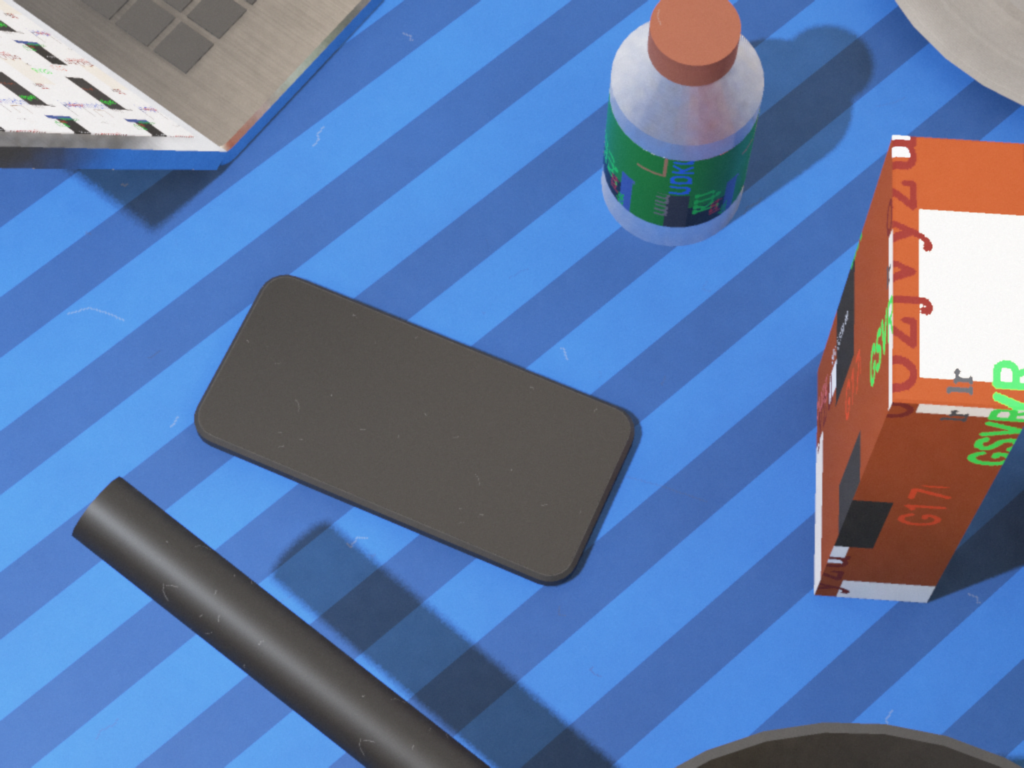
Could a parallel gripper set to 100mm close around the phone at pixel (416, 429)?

Yes

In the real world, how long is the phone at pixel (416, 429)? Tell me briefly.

Best guess, 144mm.

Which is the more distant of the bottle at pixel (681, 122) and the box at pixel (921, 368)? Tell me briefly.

Looks like the bottle.

